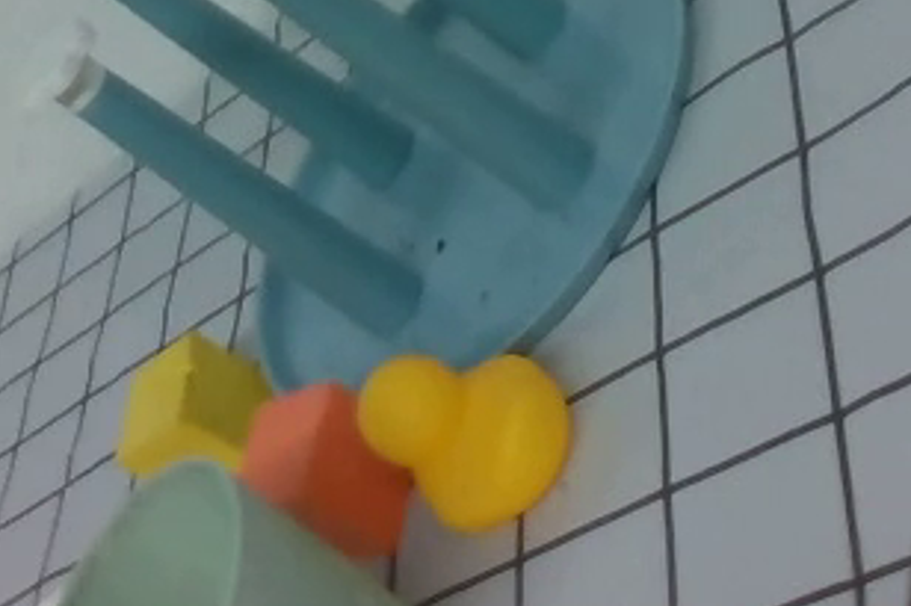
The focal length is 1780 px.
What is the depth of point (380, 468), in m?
0.496
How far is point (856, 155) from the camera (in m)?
0.441
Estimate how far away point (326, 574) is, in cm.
42.6
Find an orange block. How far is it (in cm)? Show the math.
Location: (315, 465)
Edge pixels: (257, 409), (403, 510)
Size in the image = sqrt((403 - 257)^2 + (510 - 409)^2) = 178 px
Physical size: about 5.1 cm
Depth = focal length * physical size / size in the image = 1780 * 5.1 / 178 = 51.0 cm
